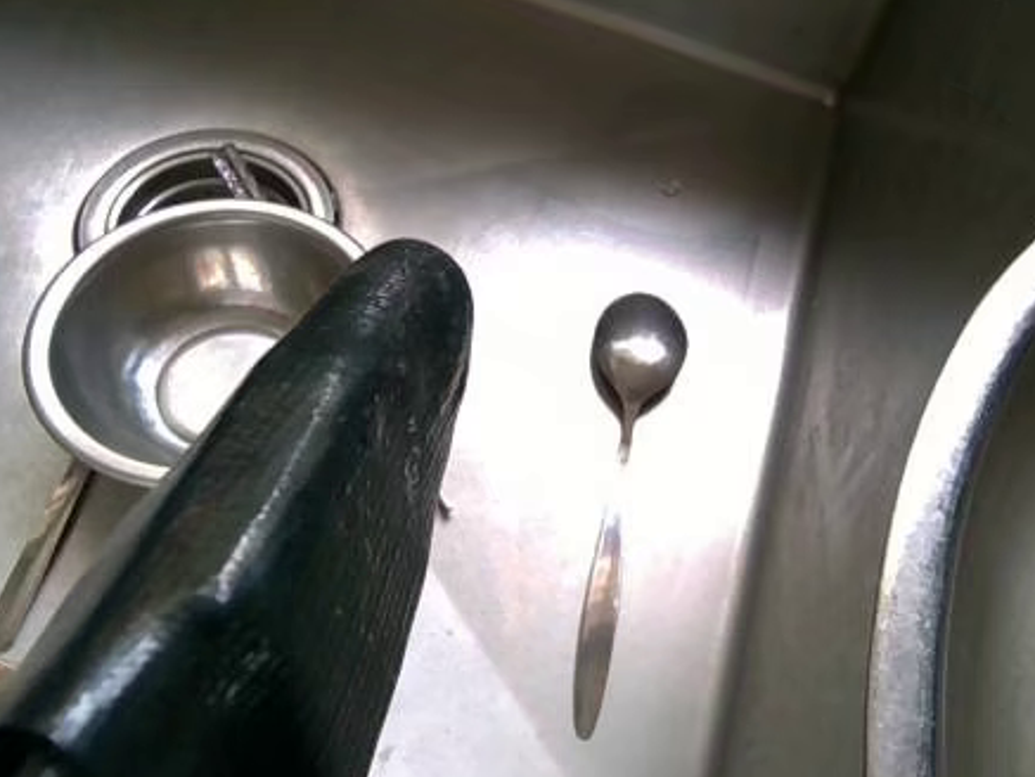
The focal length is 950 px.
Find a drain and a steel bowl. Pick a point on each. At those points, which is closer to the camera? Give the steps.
Drain: pixel (171, 171), depth ≈ 43.7 cm
Steel bowl: pixel (155, 320), depth ≈ 37.5 cm
Compare the depths: 37.5 < 43.7
Closer to the camera: steel bowl
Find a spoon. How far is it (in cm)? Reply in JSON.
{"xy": [640, 342], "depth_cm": 41.8}
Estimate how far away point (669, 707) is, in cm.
34.1
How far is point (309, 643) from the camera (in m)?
0.062
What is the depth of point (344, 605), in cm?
6.7
